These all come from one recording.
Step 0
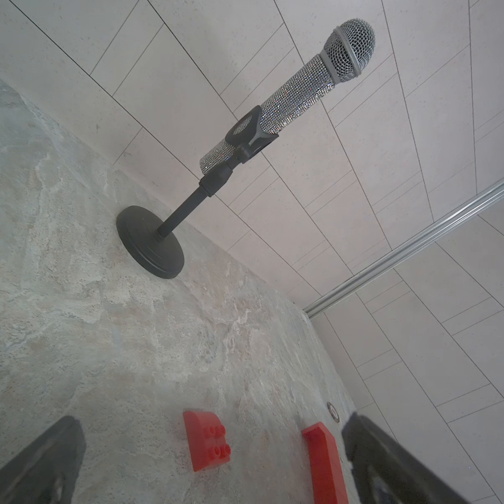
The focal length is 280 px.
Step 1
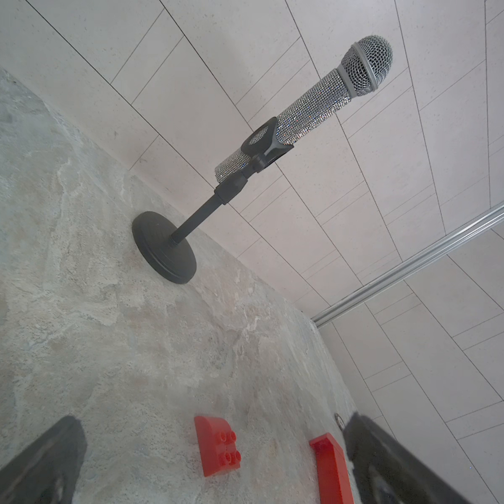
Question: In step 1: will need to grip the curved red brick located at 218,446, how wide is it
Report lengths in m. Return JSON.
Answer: {"value_m": 0.036}

